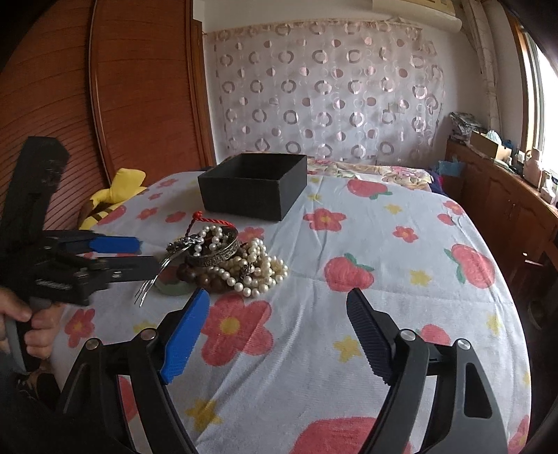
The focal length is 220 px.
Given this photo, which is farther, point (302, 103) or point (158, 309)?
point (302, 103)

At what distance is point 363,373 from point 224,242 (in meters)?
0.172

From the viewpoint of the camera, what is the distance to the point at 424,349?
6.0cm

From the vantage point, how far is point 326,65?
147.0 cm

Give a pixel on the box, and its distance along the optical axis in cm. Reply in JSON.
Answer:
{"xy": [255, 189], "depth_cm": 25.9}

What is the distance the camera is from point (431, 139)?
1507mm

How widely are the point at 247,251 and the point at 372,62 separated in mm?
2104

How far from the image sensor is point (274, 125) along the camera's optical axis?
77.39 inches

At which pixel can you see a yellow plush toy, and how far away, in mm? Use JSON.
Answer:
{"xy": [112, 196], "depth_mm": 580}

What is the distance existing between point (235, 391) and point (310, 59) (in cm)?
221.1

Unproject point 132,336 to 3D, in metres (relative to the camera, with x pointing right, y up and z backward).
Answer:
(-0.129, -0.090, -0.143)

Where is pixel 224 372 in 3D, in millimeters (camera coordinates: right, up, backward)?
(-38, -96, -125)

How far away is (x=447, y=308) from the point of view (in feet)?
0.469

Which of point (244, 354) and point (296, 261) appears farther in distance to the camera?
point (296, 261)

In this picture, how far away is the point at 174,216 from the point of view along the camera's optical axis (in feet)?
1.033

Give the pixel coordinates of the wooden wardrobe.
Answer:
[105,105]

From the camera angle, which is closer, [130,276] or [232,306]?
[130,276]

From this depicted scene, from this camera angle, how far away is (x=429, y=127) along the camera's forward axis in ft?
4.765

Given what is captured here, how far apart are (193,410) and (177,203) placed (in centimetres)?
33.5

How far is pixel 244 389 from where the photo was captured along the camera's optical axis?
11.5 centimetres
